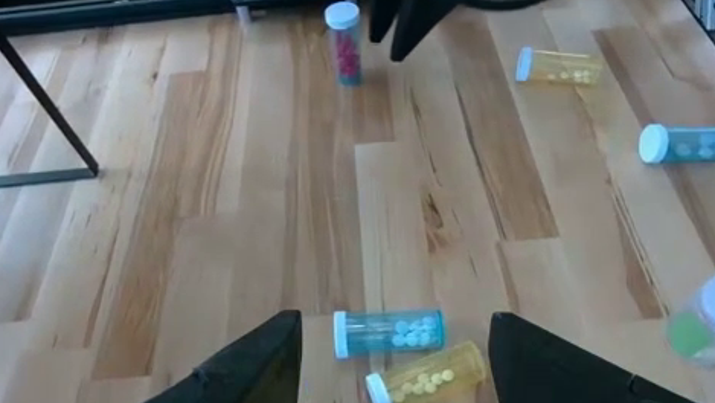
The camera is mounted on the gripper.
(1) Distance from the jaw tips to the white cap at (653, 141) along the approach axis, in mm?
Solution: 251 mm
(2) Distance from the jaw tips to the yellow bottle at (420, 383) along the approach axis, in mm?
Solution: 135 mm
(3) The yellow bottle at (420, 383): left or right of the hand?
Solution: right
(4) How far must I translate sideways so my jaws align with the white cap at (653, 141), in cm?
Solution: right by 19.3 cm
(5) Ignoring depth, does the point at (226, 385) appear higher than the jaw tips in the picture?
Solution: no
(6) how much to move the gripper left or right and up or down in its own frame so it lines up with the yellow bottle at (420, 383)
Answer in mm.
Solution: right by 22 mm, then down by 107 mm
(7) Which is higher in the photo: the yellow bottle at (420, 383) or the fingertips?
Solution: the fingertips
